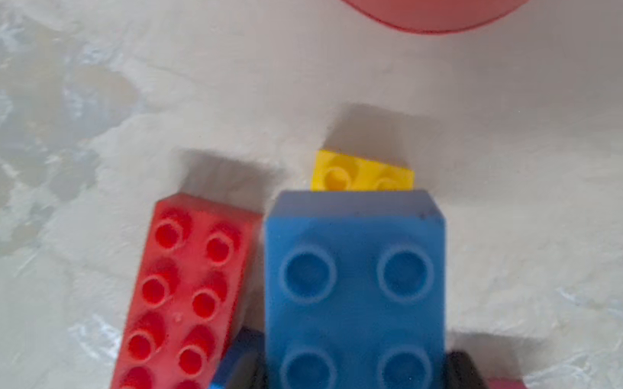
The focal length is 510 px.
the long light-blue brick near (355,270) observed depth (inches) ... 4
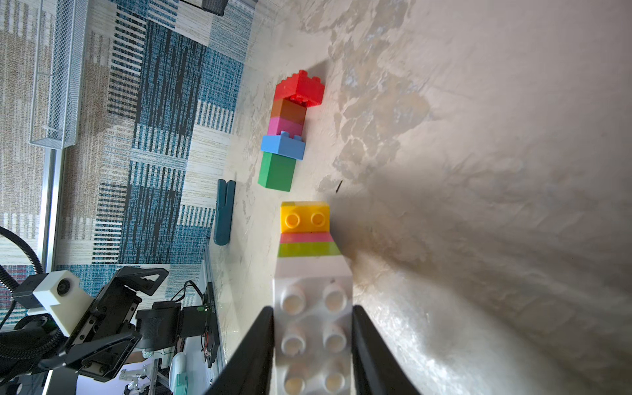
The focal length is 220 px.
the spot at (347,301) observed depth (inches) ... 3
